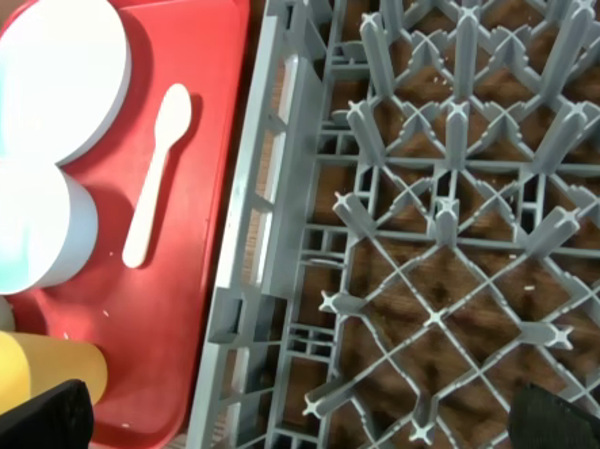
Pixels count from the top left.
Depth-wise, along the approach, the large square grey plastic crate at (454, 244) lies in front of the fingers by 184 mm.
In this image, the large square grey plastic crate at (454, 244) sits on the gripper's right.
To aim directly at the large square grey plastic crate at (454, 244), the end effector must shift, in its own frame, down.
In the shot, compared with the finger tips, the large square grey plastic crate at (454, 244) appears higher.
